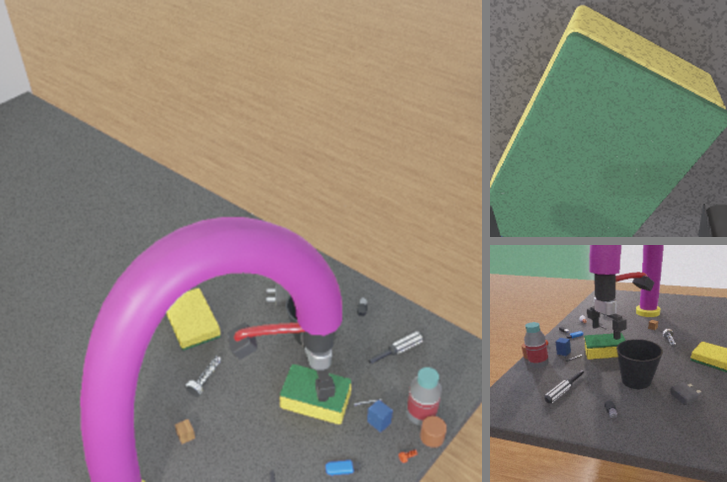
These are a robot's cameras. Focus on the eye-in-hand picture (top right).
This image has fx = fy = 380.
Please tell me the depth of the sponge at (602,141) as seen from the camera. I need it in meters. 0.14 m.
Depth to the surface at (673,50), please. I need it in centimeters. 16 cm.
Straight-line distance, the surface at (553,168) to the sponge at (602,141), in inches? 1 in.
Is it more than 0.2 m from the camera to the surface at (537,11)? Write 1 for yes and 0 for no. 0
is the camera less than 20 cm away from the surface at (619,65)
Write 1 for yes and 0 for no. 1
